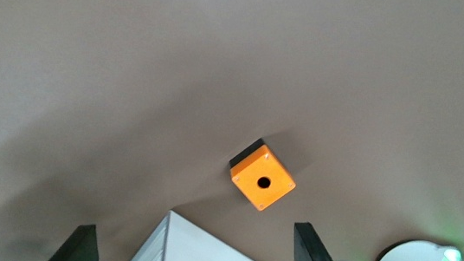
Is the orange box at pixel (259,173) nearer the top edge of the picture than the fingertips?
Yes.

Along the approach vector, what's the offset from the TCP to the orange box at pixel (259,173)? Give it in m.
About 0.353 meters.

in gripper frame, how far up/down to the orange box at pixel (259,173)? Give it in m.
Down: 0.085 meters.

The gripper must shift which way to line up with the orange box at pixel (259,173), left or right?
Right.

